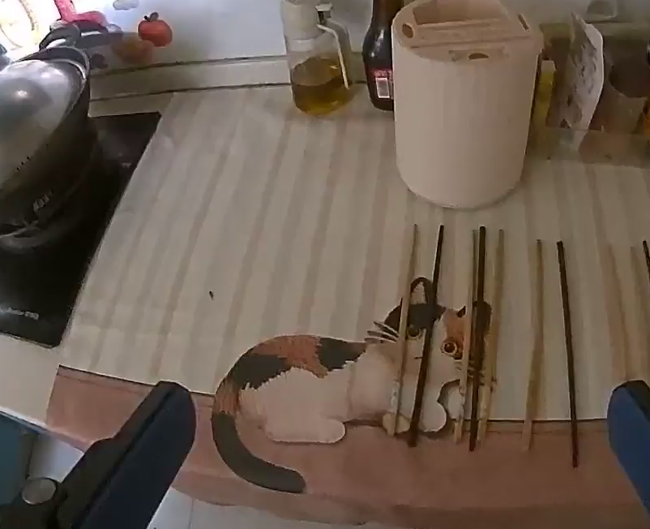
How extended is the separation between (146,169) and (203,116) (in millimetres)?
117

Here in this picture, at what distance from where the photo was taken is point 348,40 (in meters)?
0.577

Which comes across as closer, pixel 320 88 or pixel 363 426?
pixel 363 426

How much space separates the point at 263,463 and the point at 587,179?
48.6cm

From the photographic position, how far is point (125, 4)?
1.966 ft

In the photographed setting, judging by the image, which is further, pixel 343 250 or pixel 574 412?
pixel 343 250

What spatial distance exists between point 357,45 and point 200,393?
1.533 ft

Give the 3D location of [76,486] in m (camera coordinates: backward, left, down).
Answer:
(-0.078, 0.048, 0.041)

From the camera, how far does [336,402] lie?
436 millimetres

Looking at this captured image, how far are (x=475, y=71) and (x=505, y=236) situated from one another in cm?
19.4

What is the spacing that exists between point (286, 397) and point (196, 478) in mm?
124

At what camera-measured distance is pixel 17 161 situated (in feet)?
1.653

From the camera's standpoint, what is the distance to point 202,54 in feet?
2.163

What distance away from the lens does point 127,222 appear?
1.935ft

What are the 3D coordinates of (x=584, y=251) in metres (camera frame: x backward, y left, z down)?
(-0.482, -0.282, -0.013)

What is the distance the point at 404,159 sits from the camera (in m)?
0.517

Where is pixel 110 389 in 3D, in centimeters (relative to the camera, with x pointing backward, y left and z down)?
(-46.7, 22.7, 12.8)

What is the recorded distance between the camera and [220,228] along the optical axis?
1.844 feet

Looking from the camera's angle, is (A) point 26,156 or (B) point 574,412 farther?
(A) point 26,156

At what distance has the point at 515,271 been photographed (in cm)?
48.0

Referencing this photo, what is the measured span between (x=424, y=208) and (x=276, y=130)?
0.236 m
